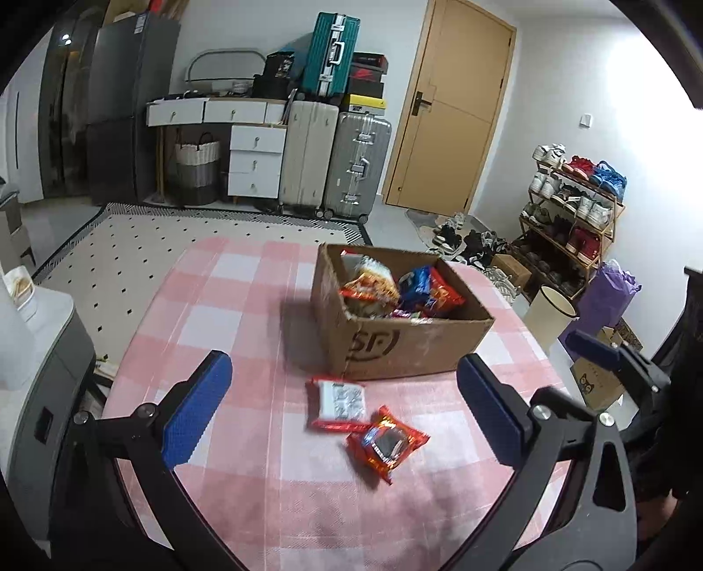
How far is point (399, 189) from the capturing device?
2.752 meters

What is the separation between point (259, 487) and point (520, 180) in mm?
3029

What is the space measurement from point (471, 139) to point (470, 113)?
312 millimetres

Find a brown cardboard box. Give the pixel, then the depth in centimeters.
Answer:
(395, 346), 33.5 centimeters

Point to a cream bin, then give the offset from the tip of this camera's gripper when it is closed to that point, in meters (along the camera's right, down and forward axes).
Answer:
(548,314), offset (1.146, 0.174, 1.067)

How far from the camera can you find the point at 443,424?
330 mm

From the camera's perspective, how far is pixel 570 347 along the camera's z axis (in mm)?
1400

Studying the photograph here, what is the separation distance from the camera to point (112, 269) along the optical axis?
1.140m

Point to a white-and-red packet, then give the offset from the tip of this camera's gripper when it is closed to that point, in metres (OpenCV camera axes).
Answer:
(338, 402), offset (-0.008, 0.119, 0.179)

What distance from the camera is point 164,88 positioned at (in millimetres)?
1427

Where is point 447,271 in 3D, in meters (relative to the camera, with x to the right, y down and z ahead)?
(0.180, -0.010, 0.453)

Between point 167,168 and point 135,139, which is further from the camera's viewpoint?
point 167,168

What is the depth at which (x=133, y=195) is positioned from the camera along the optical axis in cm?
171.2

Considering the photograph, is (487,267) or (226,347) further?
(487,267)

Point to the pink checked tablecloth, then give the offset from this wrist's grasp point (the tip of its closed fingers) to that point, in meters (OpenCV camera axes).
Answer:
(229, 307), offset (-0.199, 0.017, 0.305)

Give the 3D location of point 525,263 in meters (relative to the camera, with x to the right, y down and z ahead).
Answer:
(1.515, -0.119, 1.917)

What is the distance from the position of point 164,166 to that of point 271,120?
102.4cm

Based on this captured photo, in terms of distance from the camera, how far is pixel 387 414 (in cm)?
31.4

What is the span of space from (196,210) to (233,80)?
3.897 ft

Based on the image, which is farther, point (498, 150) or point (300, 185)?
point (498, 150)

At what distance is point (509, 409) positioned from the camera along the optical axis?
0.069 metres

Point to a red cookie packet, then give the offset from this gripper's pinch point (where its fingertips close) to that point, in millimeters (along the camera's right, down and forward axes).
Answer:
[387, 444], offset (48, 155, 134)
